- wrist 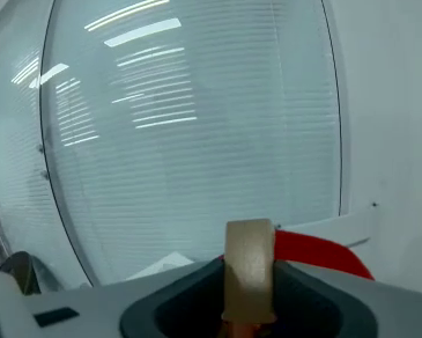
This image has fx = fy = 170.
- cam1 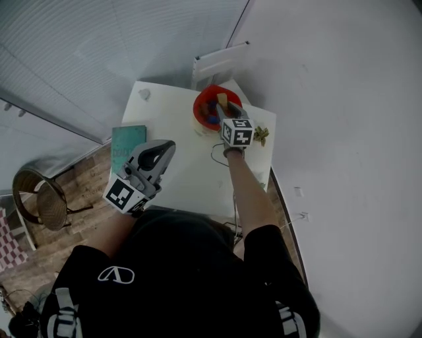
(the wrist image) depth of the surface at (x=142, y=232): 599 millimeters.
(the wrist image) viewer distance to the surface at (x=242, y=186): 500 millimeters.
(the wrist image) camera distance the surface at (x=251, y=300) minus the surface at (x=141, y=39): -397 millimeters.
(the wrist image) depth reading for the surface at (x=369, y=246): 420 millimeters.
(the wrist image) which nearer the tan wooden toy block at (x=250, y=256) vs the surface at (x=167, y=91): The tan wooden toy block at (x=250, y=256).
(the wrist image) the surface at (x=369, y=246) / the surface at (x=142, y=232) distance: 814 millimeters.
